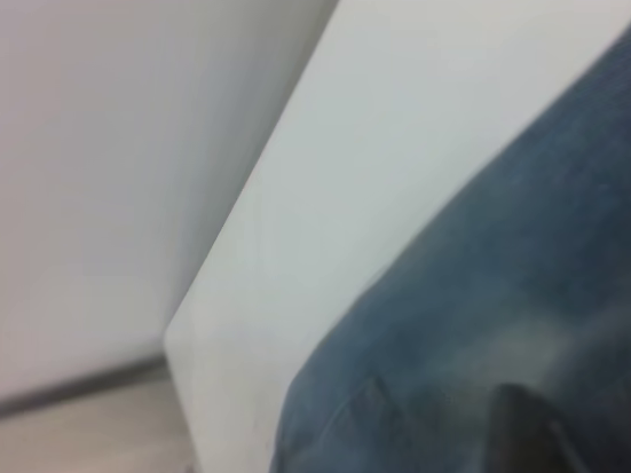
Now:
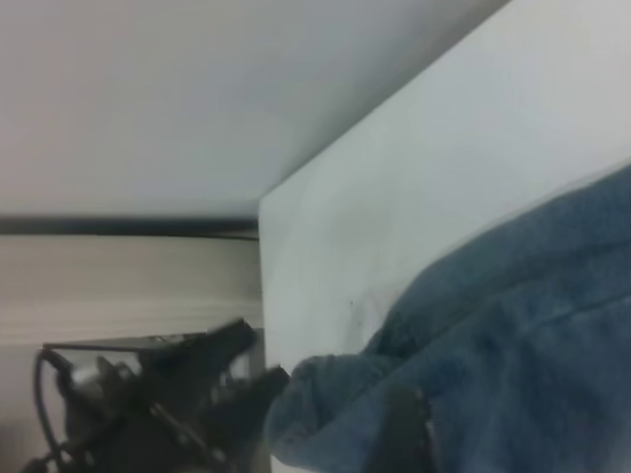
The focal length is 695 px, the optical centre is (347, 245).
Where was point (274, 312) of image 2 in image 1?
[203, 447]
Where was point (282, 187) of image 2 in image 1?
[176, 320]
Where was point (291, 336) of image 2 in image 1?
[222, 468]
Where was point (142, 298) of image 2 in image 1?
[65, 472]
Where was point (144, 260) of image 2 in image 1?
[59, 432]
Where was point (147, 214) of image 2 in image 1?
[50, 384]
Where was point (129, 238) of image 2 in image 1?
[38, 414]
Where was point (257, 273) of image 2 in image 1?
[181, 410]
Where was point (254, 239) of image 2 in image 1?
[171, 376]
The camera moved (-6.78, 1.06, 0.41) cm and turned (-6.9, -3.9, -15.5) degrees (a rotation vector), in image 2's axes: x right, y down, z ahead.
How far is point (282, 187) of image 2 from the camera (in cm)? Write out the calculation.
Match in image 1: (176, 320)
Lens distortion: small
Without the rotation = (176, 320) rotated by (6.9, 3.9, 15.5) degrees = (223, 195)
Disparity in x = 223 - 282 = -59 px
Pixels from centre = 223 - 347 = -124 px
Depth = (focal length * move right - pixels from centre * move ahead) / disparity = (695 * (-6.78) - (-124) * 0.41) / (-59) = (-4712.1 - (-50.84)) / (-59) = -4661.26 / (-59) = 79.0 cm
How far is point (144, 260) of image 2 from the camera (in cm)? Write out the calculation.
Match in image 1: (59, 432)
Lens distortion: small
Without the rotation = (59, 432) rotated by (6.9, 3.9, 15.5) degrees = (91, 269)
Disparity in x = 91 - 144 = -53 px
Pixels from centre = 91 - 347 = -256 px
Depth = (focal length * move right - pixels from centre * move ahead) / disparity = (695 * (-6.78) - (-256) * 0.41) / (-53) = (-4712.1 - (-104.96)) / (-53) = -4607.14 / (-53) = 86.9 cm
